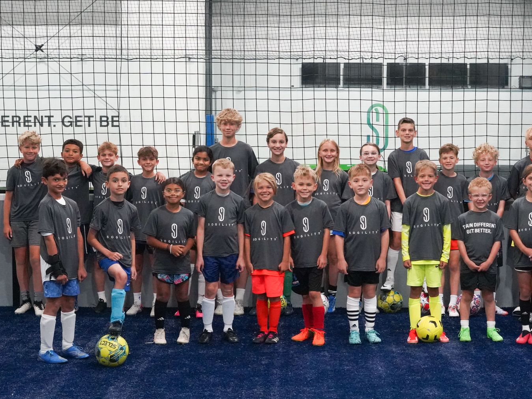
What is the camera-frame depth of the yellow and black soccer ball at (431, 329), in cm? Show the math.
Edges: (415, 329), (443, 329)
Actual span across the line of sight ≈ 20.0 cm
Span in the image = 443 - 415 = 28 px
Focal length ≈ 660 px
Depth = focal length · actual span / span in the image = 660 · 20.0 / 28 = 471.4 cm
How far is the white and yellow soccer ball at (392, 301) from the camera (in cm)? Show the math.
Edges: (377, 301), (403, 301)
Actual span across the line of sight ≈ 22.8 cm
Span in the image = 403 - 377 = 26 px
Depth = focal length · actual span / span in the image = 660 · 22.8 / 26 = 578.8 cm
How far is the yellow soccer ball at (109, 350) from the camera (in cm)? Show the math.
Edges: (95, 350), (128, 350)
Actual span across the line of sight ≈ 21.7 cm
Span in the image = 128 - 95 = 33 px
Depth = focal length · actual span / span in the image = 660 · 21.7 / 33 = 434.0 cm
